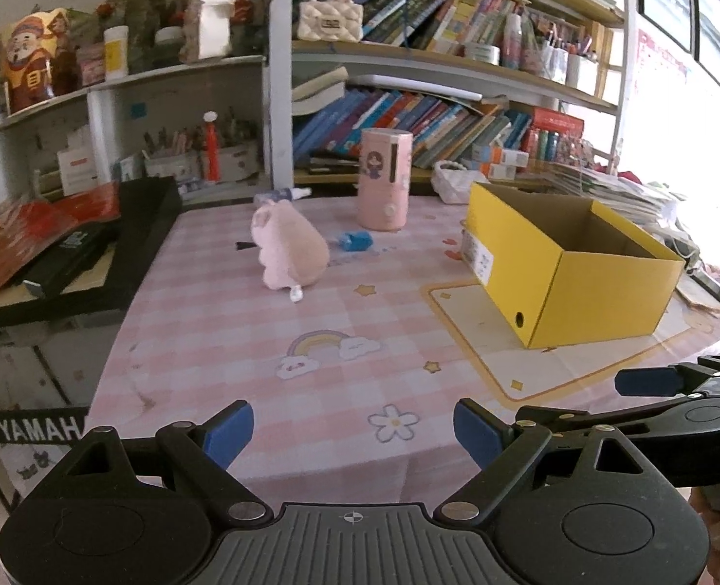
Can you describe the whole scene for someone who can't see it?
A table covered in a pink and white checked cloth stands in front of shelves crowded with books and small household items. An open yellow box and a few pink and blue objects sit on the cloth. Black gripper jaws with blue pads reach in from the bottom of the view.
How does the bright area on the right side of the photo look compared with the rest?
Overexposed and washed out
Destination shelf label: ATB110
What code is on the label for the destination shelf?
ATB110
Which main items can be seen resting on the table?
A yellow open box, a pink cylinder, a soft pink object, a small blue item and some stacked papers are on the table.
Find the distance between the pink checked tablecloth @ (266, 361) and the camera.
32.3 centimetres
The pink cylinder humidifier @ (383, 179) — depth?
54.1 centimetres
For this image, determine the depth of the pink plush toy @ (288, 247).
39.4 centimetres
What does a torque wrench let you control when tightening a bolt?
It lets you control how much turning force is applied to the bolt.
